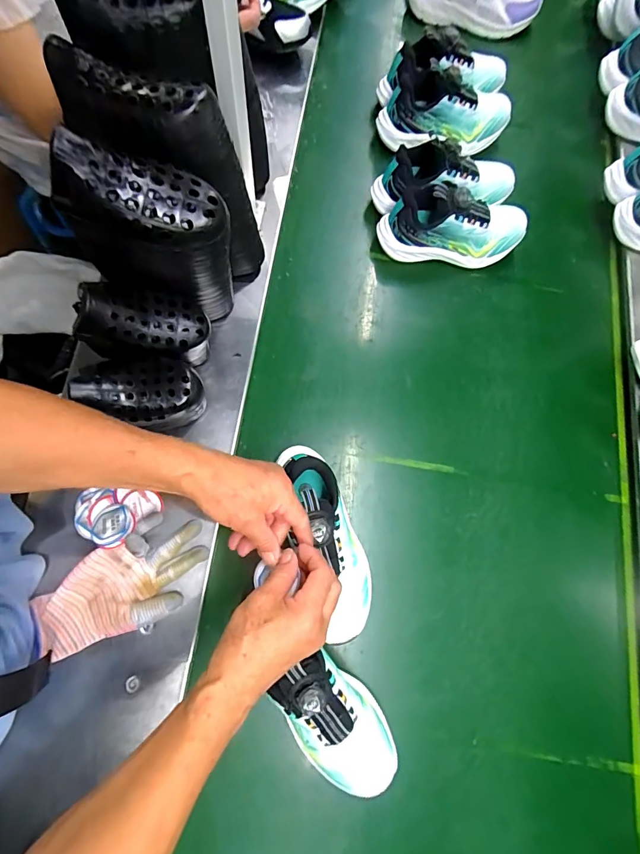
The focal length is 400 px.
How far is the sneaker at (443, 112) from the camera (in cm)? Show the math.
Opposite edges: (378, 113), (510, 119)
Actual span parallel to the image plane: about 22.2 cm
Apparent span = sqrt((510 - 378)^2 + (119 - 113)^2) = 132 px
Depth = focal length * actual span / apparent span = 400 * 22.2 / 132 = 67.3 cm
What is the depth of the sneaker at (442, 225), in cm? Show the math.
Opposite edges: (378, 220), (526, 234)
Actual span parallel to the image plane: about 22.8 cm
Apparent span = sqrt((526 - 378)^2 + (234 - 220)^2) = 149 px
Depth = focal length * actual span / apparent span = 400 * 22.8 / 149 = 61.2 cm
